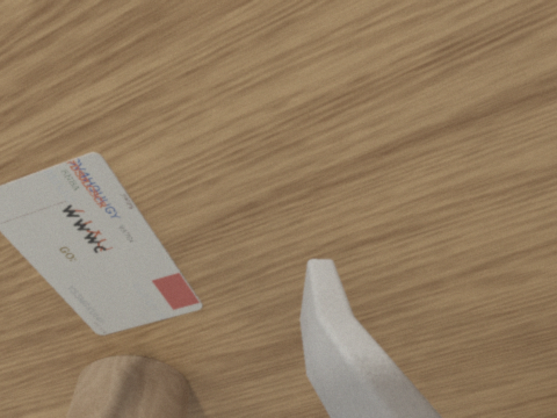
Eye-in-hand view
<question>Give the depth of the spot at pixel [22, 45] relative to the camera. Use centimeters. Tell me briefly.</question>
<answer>14 cm or so.</answer>
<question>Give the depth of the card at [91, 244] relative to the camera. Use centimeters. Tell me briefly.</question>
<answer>18 cm or so.</answer>
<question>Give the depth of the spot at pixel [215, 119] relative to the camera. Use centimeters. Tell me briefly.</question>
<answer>15 cm or so.</answer>
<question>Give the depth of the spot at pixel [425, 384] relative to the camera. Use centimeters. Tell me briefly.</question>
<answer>25 cm or so.</answer>
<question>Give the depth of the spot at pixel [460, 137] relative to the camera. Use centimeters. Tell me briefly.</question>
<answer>16 cm or so.</answer>
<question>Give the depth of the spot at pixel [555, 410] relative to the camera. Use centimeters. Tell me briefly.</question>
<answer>27 cm or so.</answer>
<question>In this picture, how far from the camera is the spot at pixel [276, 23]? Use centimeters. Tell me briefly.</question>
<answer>Somewhere near 14 cm.</answer>
